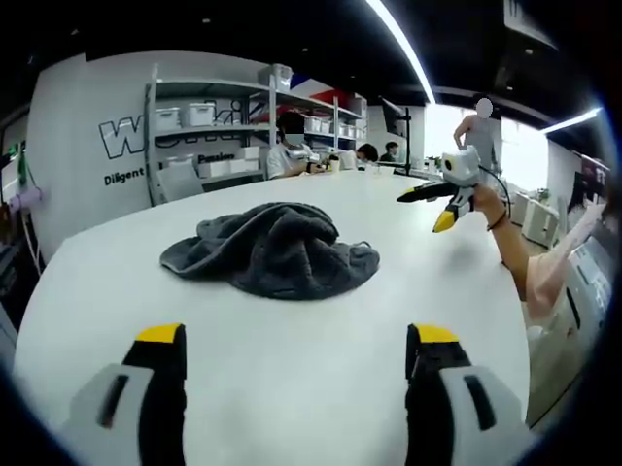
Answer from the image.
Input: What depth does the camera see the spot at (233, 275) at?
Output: It's about 29.2 cm away.
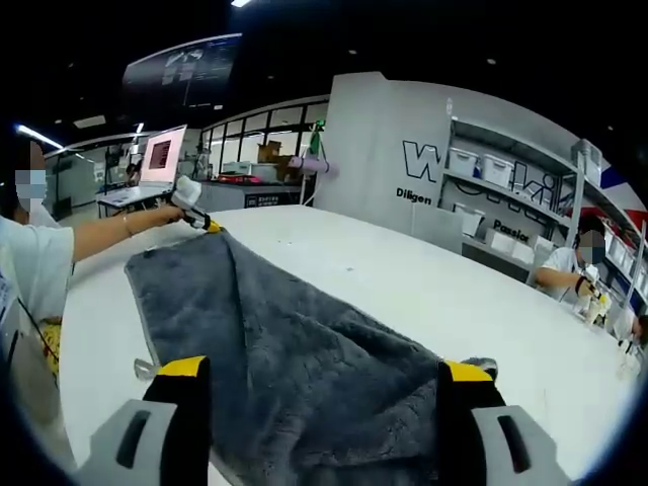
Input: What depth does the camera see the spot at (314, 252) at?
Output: It's about 57.5 cm away.
